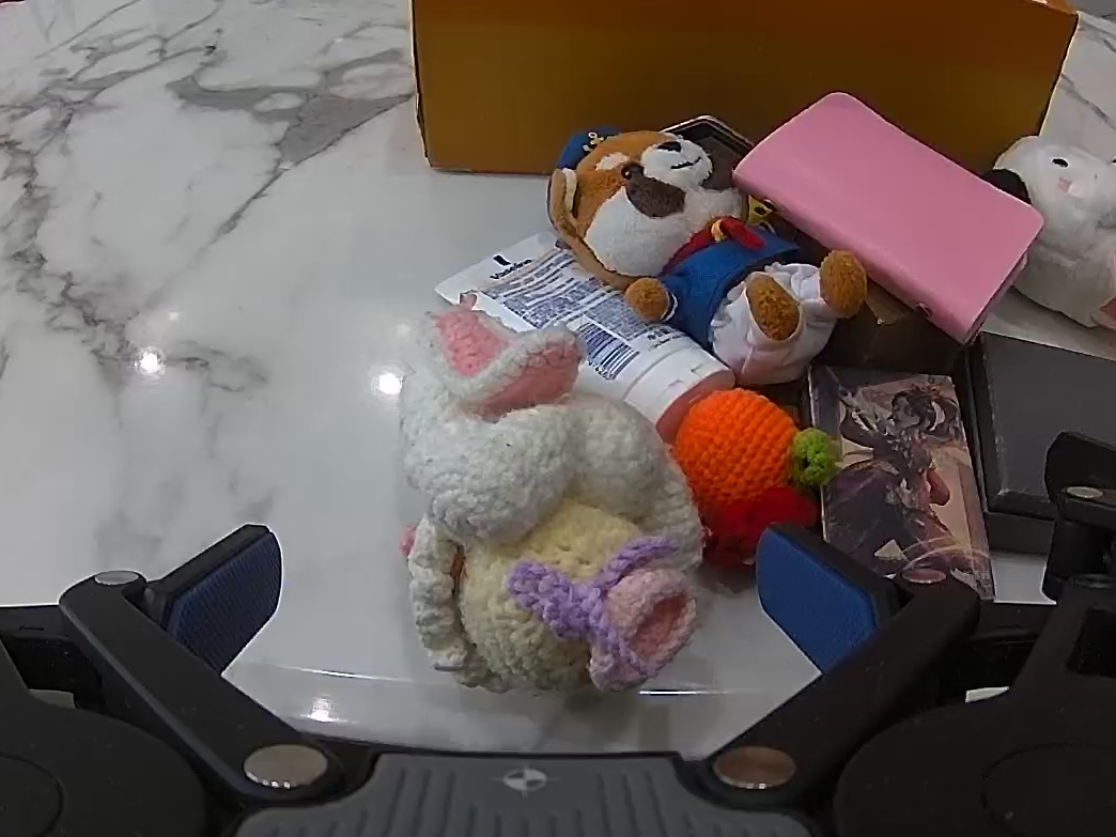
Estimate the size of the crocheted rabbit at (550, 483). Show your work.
Real size ≈ 8.6 cm
Opposite edges: (549, 331), (552, 689)
Apparent size = √((552 - 549)² + (689 - 331)²) = 358 px
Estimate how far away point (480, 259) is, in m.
0.33
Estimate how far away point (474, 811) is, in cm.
5.5
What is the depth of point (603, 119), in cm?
34.4
